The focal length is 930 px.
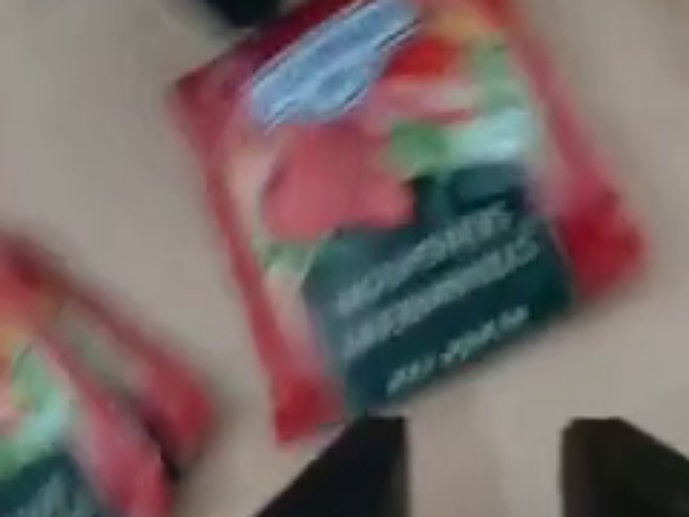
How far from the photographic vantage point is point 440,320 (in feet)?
0.486

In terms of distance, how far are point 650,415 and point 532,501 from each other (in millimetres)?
22

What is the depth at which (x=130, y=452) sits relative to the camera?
166mm

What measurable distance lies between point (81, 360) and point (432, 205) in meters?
0.073

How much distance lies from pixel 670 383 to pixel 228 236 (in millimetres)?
84

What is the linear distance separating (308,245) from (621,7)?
2.58 inches

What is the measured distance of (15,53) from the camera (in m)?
0.217

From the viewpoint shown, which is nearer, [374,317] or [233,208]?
[374,317]

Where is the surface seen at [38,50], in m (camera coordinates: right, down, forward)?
(-0.068, -0.047, 0.213)

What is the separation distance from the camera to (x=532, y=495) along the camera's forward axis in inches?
5.43

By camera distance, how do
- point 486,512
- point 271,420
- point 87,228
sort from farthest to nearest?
1. point 87,228
2. point 271,420
3. point 486,512

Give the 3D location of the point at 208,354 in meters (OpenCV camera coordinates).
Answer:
(-0.025, 0.018, 0.172)

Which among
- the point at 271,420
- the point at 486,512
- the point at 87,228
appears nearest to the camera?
the point at 486,512

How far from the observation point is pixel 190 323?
0.175 meters

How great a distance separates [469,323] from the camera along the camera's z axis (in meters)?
0.146

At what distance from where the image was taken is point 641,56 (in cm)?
14.6

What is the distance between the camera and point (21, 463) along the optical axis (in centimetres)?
17.5

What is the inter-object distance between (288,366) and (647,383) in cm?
6.0

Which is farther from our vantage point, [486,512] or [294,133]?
[294,133]

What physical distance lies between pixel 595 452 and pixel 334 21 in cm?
10.5

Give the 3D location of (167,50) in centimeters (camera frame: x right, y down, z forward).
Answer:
(-3.6, -4.3, 19.4)

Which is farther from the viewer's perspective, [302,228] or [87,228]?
[87,228]

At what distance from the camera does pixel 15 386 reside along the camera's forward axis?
0.589 ft
